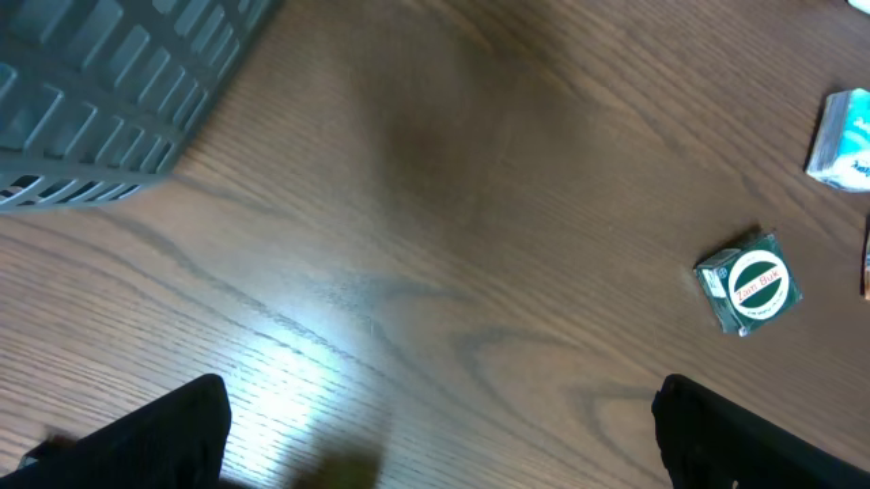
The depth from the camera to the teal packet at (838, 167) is 0.357 m.
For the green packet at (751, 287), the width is 0.067 m.
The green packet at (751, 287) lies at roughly 0.352 m from the camera.
